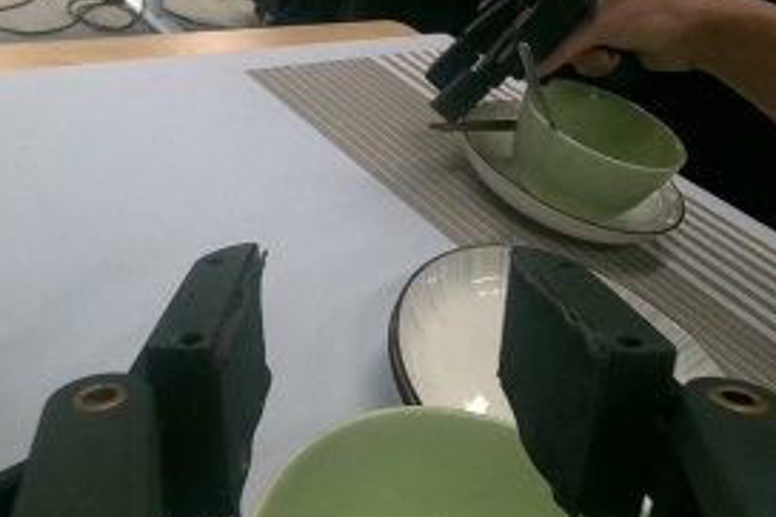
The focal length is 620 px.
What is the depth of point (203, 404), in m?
0.081
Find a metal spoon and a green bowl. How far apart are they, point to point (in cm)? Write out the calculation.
Metal spoon: pixel (534, 92), depth ≈ 42.5 cm
Green bowl: pixel (594, 161), depth ≈ 39.9 cm
Difference in the image plane ≈ 6.1 cm
Depth difference = 42.5 - 39.9 = 2.6 cm
Straight-line distance = sqrt(difference in the image plane^2 + depth difference^2) = sqrt(6.1^2 + 2.6^2) = 6.6 cm
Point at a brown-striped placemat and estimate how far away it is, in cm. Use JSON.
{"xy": [760, 307], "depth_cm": 45.2}
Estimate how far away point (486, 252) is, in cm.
34.1
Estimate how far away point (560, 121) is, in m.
0.488
